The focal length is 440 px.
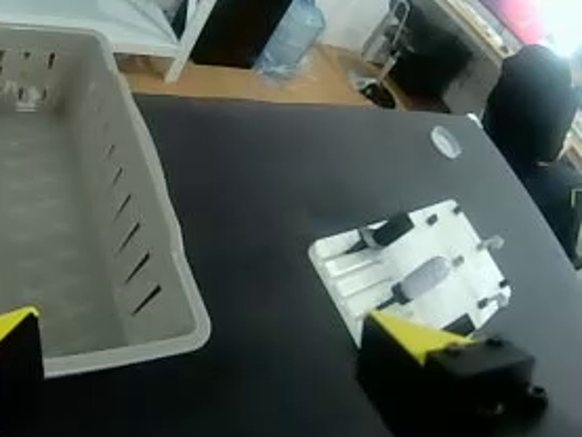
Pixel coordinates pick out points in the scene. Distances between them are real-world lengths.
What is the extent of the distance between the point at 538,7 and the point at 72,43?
2.80 m

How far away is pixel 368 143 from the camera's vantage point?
0.57 metres

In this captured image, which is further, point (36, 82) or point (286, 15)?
point (286, 15)

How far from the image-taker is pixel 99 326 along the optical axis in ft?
0.83

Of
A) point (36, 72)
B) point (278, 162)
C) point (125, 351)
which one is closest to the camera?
point (125, 351)

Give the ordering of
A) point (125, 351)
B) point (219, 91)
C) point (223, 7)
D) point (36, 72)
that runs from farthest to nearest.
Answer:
point (219, 91) > point (223, 7) > point (36, 72) > point (125, 351)

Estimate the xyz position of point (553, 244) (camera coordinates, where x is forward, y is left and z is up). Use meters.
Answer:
(0.775, -0.531, -0.070)

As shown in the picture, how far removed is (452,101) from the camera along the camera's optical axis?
9.399 ft

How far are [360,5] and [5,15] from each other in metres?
2.02

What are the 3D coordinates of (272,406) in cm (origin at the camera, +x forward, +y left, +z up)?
(28.4, 0.8, -12.9)

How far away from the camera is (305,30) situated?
1879mm

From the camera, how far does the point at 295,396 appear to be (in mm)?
299

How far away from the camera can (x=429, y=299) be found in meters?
0.44

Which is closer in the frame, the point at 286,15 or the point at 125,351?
the point at 125,351

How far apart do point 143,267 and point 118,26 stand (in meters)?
1.48

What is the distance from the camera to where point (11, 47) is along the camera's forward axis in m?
0.26

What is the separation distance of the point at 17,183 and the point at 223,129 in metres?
0.21

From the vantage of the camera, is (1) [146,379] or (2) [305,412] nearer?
(1) [146,379]

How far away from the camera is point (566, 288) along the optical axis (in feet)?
2.29

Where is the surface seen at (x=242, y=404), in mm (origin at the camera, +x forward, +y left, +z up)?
(273, 27, -123)

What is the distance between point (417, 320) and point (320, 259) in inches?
4.66

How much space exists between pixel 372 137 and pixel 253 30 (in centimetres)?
139.5

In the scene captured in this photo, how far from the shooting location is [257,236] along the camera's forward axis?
365 mm
